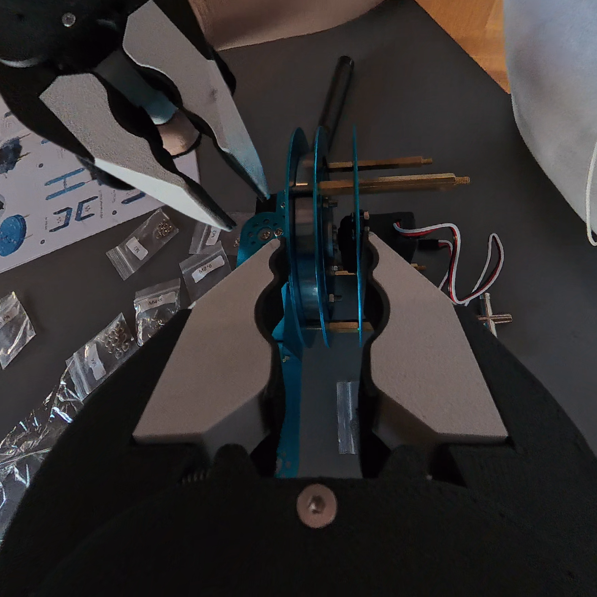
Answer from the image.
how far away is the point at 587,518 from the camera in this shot 5.1cm
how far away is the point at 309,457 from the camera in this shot 22.1cm
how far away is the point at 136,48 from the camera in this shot 14.9cm
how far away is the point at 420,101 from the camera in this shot 26.9cm
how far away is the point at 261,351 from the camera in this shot 8.3cm
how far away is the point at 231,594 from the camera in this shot 4.7cm
